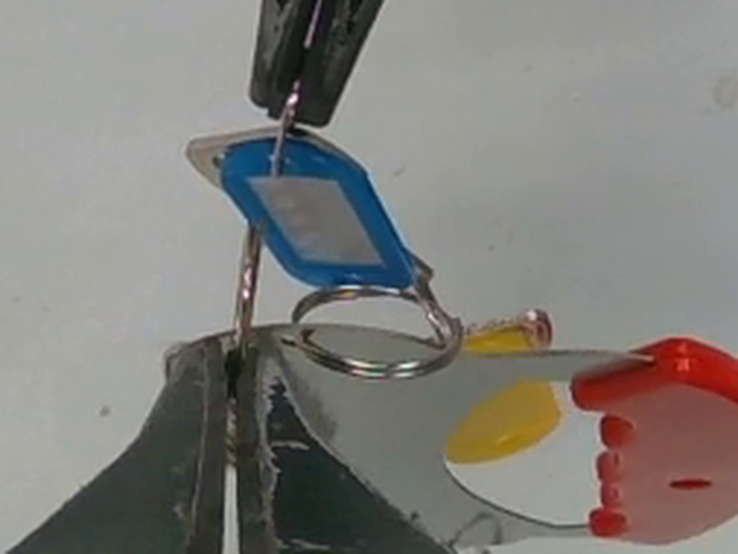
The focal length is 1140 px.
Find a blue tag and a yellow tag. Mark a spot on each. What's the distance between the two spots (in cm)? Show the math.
Blue tag: at (319, 214), depth ≈ 17.3 cm
Yellow tag: at (500, 424), depth ≈ 20.0 cm
Difference in the image plane ≈ 5.0 cm
Depth difference = 20.0 - 17.3 = 2.7 cm
Distance = √(difference in the image plane² + depth difference²) = √(5.0² + 2.7²) = 5.7 cm
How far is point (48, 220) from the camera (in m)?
0.497
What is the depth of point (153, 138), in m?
0.497
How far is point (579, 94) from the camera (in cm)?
43.3
